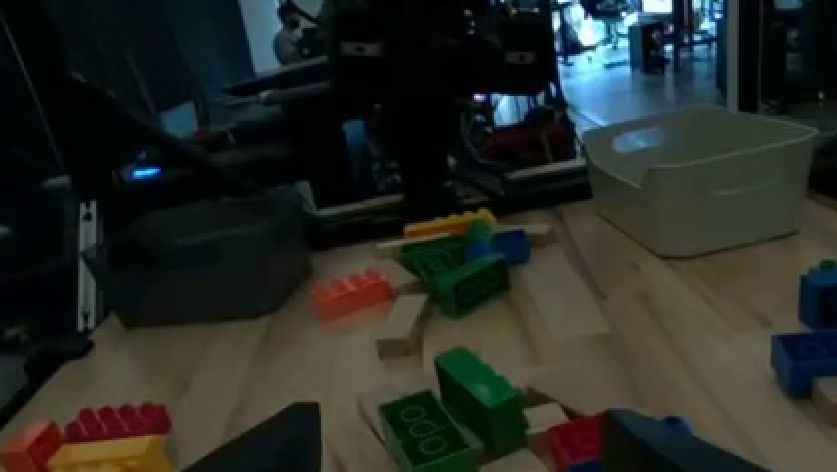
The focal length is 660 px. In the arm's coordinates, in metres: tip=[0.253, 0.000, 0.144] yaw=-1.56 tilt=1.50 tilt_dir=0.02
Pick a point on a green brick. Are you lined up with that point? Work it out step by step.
Green brick: pixel (430, 448)
Going straight down, the gripper lands: below the image
Gap right in the image ≈ -0.025 m
Gap up in the image ≈ 0.170 m
Image right, in the arm's axes = (cos(yaw), sin(yaw)) = (cos(-1.56), sin(-1.56)) = (0.011, -1.000)
Image up, in the arm's axes = (-sin(yaw), cos(yaw)) = (1.000, 0.011)
Move = gap right × image right + gap up × image up = -0.025 × (0.011, -1.000) + 0.170 × (1.000, 0.011) = (0.170, 0.027) m
Goal = tip + move = (0.253, 0.000) + (0.170, 0.027) = (0.423, 0.027) m
Distance to move = √(0.170² + 0.027²) = 0.172 m
Lined up (within 0.02 m)? 0.172 ≥ 0.02, so no
